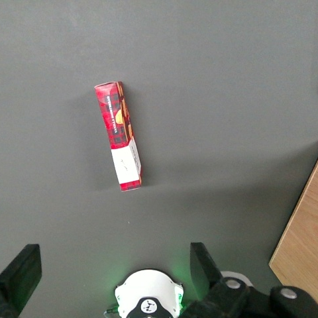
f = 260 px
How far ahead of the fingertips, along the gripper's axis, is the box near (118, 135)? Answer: 33.7 cm
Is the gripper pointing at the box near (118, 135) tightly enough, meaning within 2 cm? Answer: no
